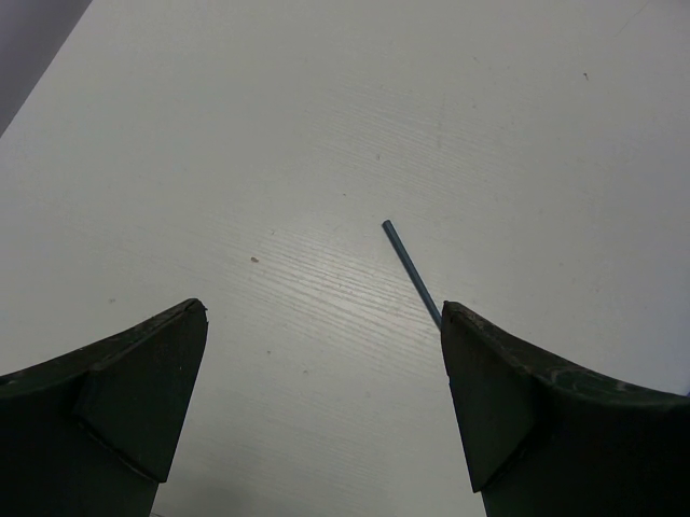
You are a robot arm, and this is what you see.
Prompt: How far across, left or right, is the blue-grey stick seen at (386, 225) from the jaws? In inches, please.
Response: 1.9 inches right

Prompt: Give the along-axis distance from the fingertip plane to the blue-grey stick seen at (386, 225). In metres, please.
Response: 0.189 metres

